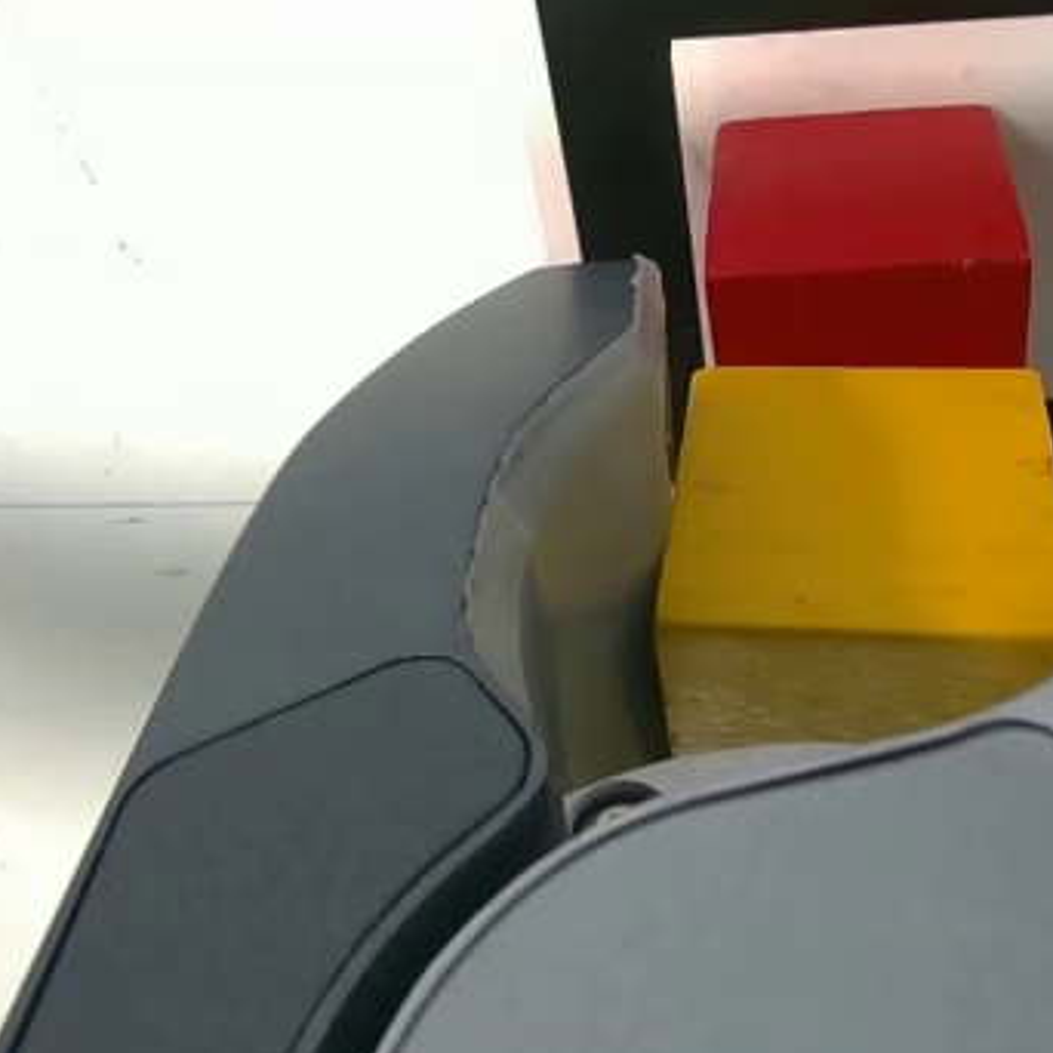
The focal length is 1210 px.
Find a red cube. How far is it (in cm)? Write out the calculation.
Location: (866, 235)
Endpoints: (706, 237), (1026, 237)
Apparent size = 1026 − 706 = 320 px
Real size ≈ 4.0 cm
Depth = focal length × real size / apparent size = 1210 × 4.0 / 320 = 15.1 cm
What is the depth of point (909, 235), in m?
0.149
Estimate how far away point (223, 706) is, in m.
0.074
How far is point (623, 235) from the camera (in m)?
0.190
